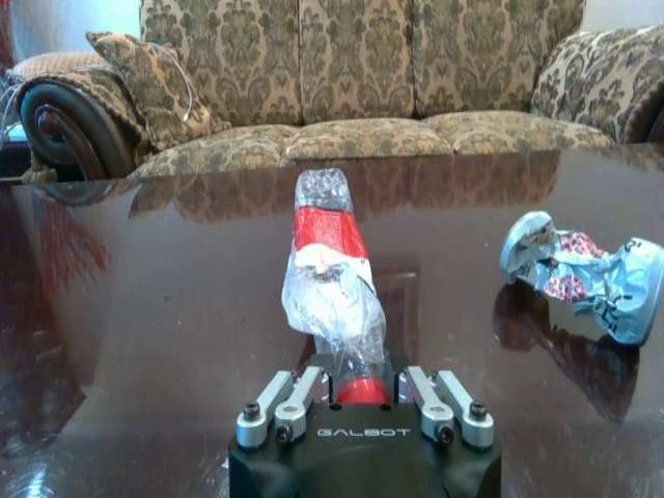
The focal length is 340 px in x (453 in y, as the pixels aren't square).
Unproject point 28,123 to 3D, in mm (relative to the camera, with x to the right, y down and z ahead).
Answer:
(-969, -308, 1053)

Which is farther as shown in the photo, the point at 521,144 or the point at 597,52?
the point at 597,52

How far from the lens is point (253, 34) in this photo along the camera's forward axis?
149.5cm

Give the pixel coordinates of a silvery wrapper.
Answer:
(581, 272)

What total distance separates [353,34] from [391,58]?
0.613 ft

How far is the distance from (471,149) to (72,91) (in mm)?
1247

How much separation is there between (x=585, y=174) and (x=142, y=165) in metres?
1.194

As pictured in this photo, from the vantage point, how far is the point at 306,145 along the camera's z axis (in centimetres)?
105.7

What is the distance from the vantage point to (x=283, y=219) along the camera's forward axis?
484mm

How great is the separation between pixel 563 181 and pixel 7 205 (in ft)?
3.159

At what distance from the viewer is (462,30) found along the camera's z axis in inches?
56.59

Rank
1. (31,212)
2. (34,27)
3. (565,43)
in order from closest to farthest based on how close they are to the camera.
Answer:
1. (31,212)
2. (565,43)
3. (34,27)

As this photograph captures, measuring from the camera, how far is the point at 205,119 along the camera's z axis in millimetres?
1357

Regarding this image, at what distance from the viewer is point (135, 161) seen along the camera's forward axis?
3.708ft

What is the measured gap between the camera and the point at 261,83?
1512 millimetres

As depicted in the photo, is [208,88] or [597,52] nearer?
[597,52]

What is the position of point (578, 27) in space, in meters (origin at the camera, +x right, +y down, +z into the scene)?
(1.046, -0.732, 1.436)

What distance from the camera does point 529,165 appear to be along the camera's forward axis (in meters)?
0.615
